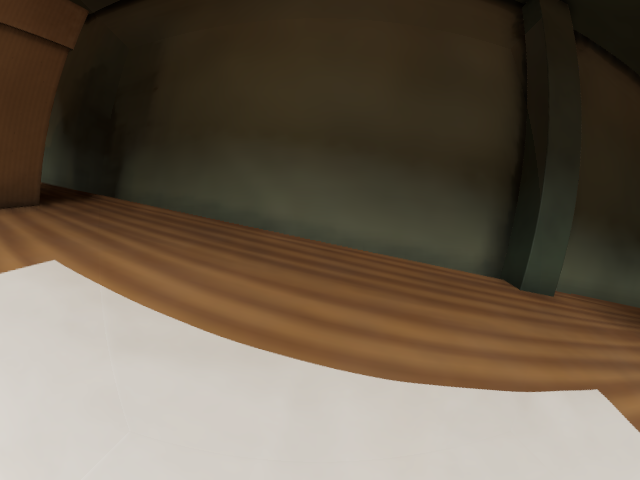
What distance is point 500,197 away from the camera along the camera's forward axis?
0.342m

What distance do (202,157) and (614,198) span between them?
2.340 feet

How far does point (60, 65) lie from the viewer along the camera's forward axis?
0.622ft

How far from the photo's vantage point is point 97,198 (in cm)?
36.0

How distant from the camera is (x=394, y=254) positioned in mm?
378

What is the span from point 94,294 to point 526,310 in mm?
301

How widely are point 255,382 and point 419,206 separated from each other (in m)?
0.338

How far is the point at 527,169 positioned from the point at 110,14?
92.6cm

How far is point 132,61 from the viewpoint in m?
0.404

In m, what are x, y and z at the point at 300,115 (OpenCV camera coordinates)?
(-0.028, -0.176, 0.372)

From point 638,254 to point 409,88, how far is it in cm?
55.6

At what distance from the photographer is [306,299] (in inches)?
6.09

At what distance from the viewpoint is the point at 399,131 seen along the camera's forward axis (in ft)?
1.162

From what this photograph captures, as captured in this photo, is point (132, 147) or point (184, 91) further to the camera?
point (132, 147)

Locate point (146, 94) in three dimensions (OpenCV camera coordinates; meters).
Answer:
(-0.322, -0.270, 0.407)

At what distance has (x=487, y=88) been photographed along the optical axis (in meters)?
0.322

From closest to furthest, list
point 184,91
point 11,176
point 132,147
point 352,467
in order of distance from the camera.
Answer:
point 352,467 → point 11,176 → point 184,91 → point 132,147

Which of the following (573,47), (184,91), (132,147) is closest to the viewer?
(573,47)

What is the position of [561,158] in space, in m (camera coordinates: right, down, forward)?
(0.290, -0.098, 0.242)

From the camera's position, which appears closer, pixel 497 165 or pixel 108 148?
pixel 497 165

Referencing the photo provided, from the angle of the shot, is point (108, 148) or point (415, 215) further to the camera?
point (108, 148)

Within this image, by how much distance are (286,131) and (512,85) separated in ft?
1.164

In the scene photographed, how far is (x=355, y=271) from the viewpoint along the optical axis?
9.30 inches
